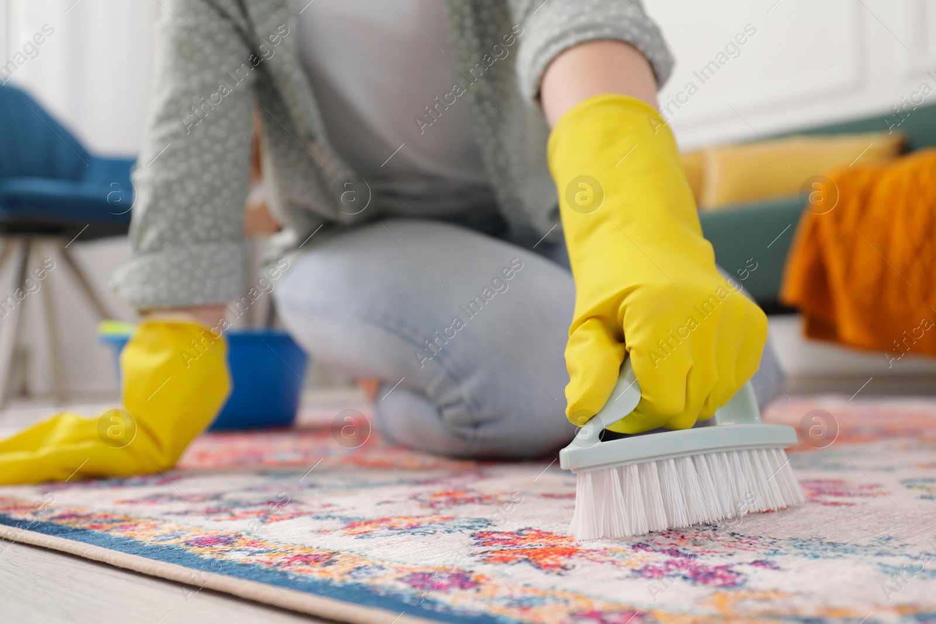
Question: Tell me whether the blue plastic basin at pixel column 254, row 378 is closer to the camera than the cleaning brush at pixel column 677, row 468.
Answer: no

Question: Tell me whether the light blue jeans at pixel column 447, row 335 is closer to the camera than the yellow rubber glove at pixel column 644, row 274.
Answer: no

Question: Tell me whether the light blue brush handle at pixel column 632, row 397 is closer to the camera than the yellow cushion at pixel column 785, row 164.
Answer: yes

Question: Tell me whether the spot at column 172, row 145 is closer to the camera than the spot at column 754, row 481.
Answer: no

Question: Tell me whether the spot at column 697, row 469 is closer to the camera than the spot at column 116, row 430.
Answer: yes

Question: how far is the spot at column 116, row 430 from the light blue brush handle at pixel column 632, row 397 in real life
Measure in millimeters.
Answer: 506 millimeters

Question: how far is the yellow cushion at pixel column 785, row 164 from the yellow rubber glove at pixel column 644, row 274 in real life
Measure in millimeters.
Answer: 1807 millimeters

